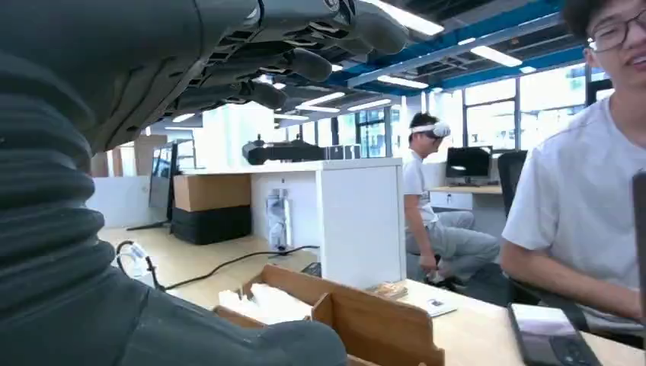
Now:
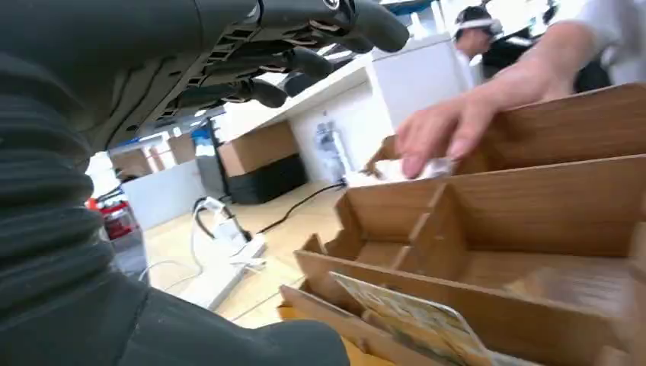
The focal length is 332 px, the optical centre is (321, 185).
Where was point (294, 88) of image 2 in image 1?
[256, 155]
